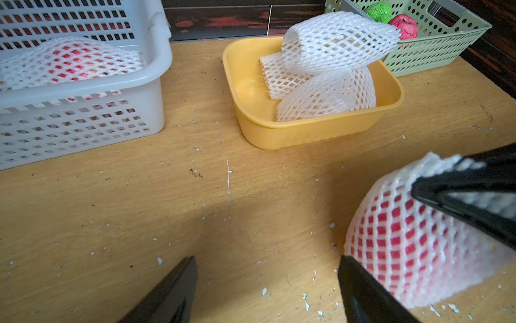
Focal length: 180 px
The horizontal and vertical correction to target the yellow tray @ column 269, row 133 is 0.7 cm to the right and 2.0 cm up.
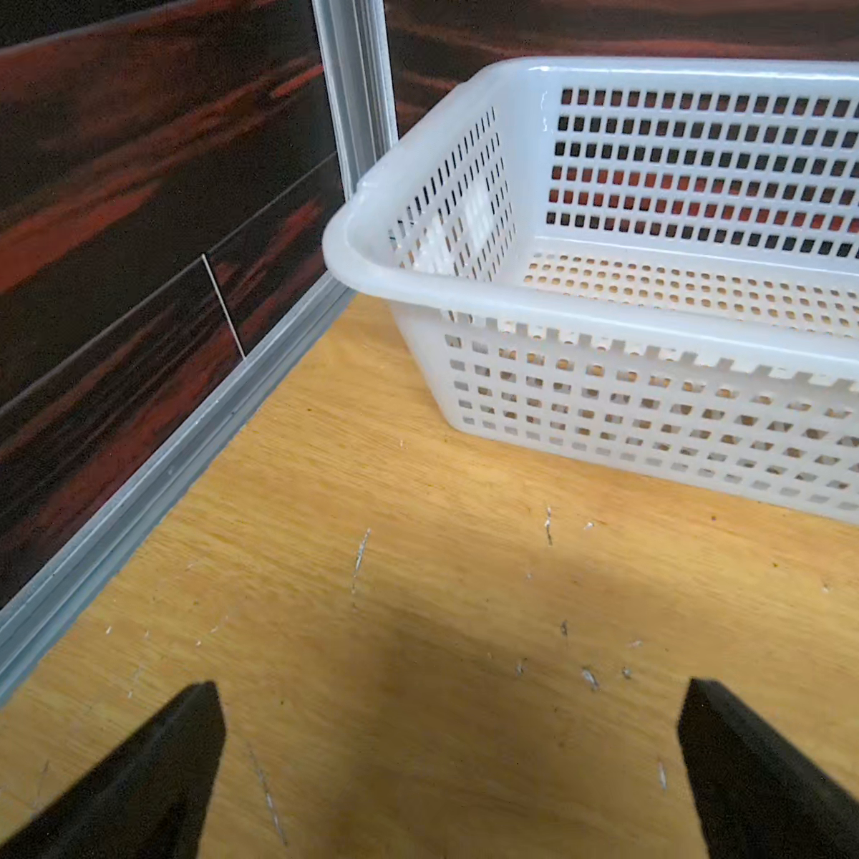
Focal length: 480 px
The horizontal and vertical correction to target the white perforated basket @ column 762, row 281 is 21.1 cm to the right and 2.9 cm up.
